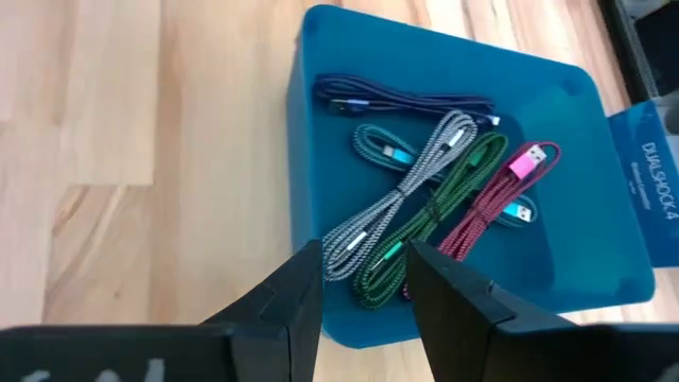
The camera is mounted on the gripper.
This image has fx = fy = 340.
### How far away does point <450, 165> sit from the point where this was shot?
26.6 cm

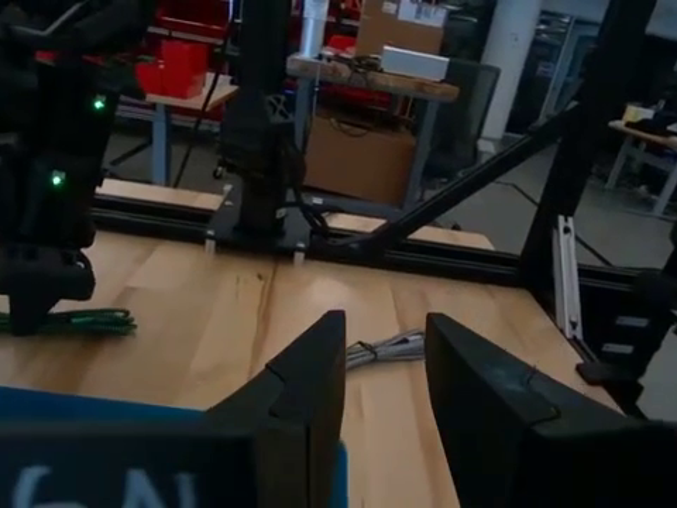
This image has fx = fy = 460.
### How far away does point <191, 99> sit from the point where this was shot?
194.2 cm

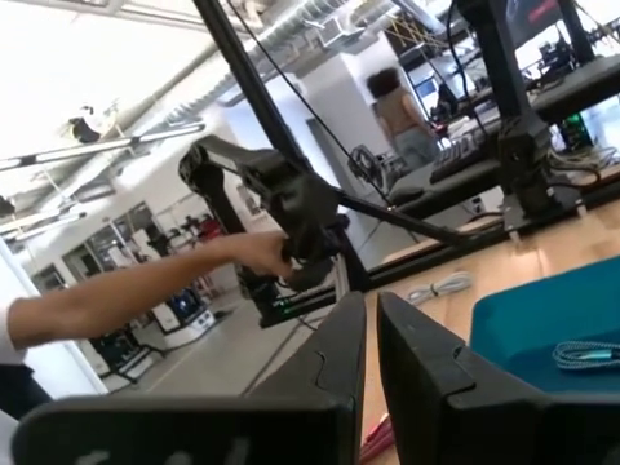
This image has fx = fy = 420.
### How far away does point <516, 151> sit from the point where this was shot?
63.9 cm

